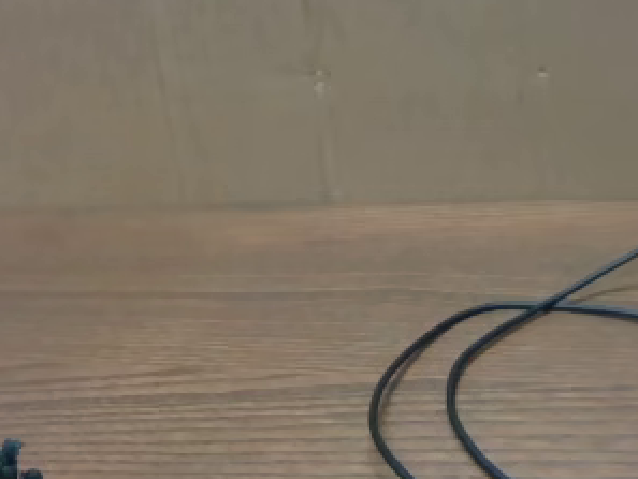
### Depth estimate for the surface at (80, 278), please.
Approx. 0.594 m.

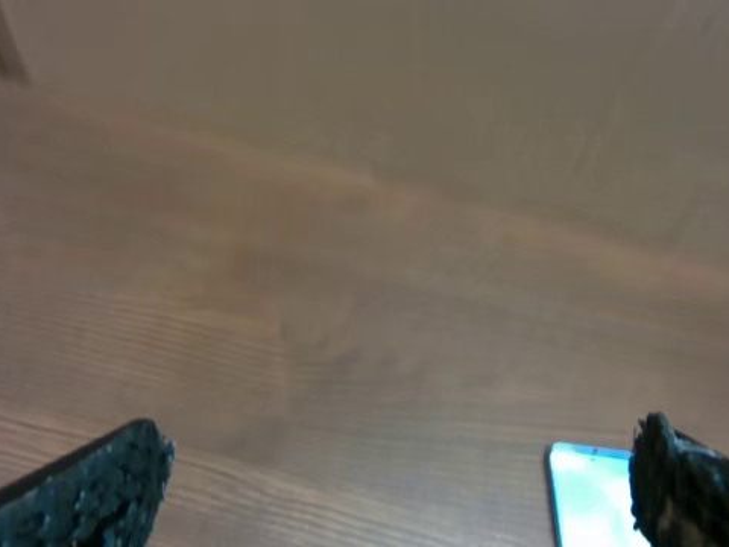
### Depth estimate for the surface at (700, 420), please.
Approx. 0.413 m.

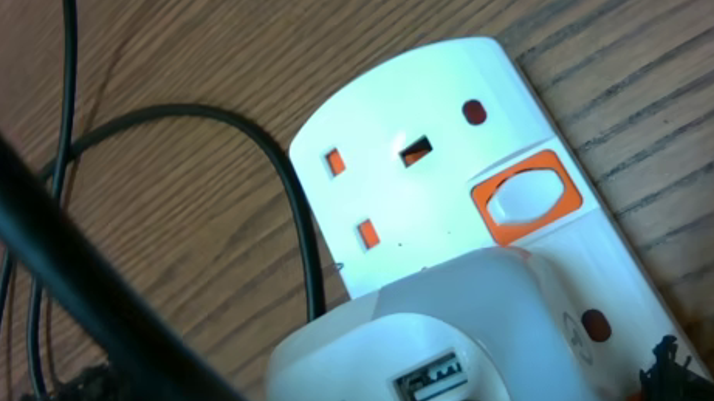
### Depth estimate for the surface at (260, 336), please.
Approx. 0.186 m.

